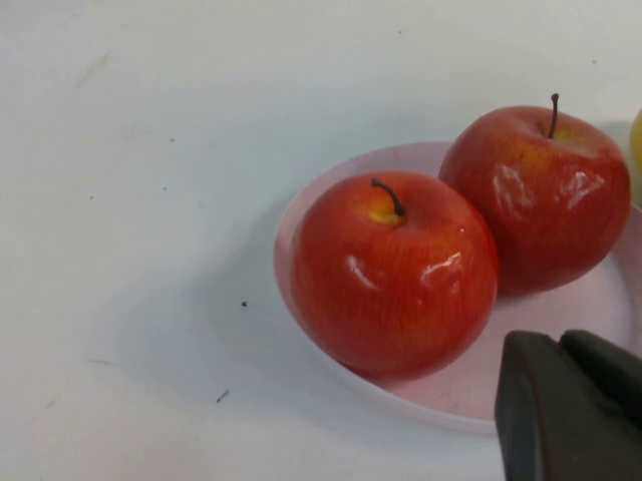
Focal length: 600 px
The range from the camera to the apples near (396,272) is 20.1 cm.
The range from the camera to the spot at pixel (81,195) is 35.0 cm.
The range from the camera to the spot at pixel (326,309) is 21.5 cm.
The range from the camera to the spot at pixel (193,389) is 25.1 cm.
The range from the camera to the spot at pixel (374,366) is 21.9 cm.
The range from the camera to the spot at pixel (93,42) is 50.0 cm.
